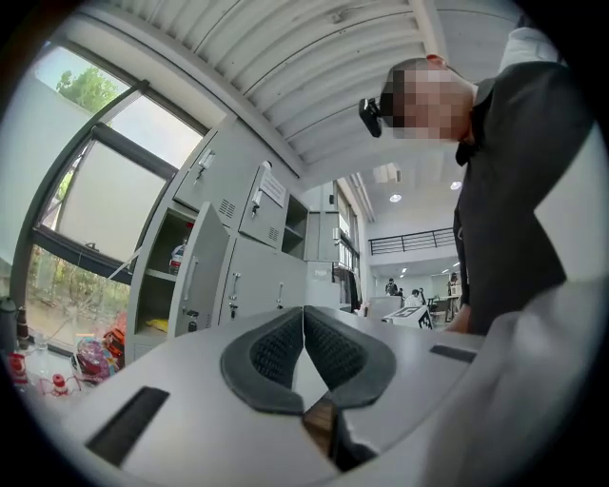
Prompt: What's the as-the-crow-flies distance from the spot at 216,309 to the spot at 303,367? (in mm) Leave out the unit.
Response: 741

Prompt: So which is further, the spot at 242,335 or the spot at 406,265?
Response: spot at 406,265

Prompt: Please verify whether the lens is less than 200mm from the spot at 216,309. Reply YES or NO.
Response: NO

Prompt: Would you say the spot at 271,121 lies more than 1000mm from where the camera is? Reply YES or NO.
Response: YES

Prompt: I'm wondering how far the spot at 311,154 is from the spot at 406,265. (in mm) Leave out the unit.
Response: 6335

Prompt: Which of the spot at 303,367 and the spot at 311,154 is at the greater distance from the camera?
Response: spot at 311,154

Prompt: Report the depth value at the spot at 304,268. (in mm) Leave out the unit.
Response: 1026

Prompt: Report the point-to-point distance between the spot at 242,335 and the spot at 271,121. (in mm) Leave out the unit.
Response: 2035

